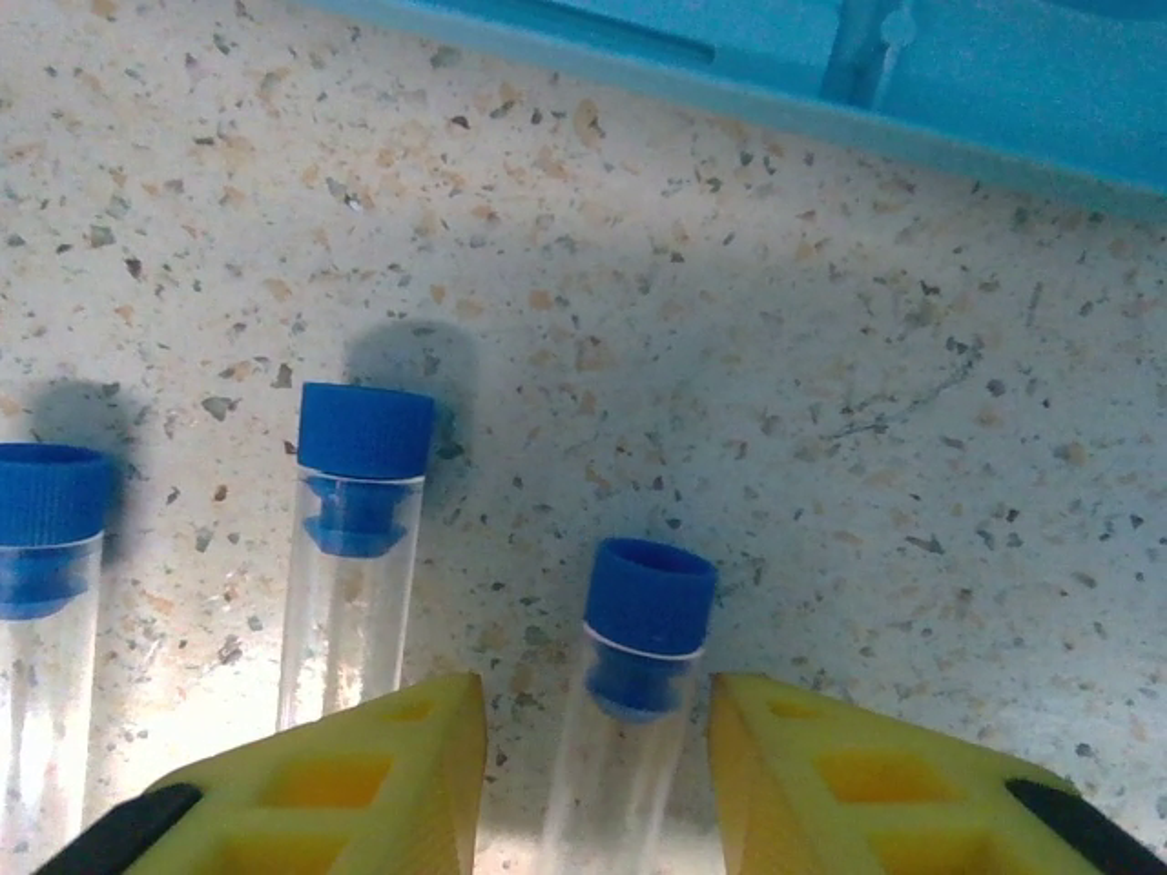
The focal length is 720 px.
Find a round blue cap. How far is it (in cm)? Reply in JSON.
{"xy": [361, 432], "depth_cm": 8.6}
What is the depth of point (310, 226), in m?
0.09
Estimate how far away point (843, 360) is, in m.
0.09
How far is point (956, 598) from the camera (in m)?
0.10
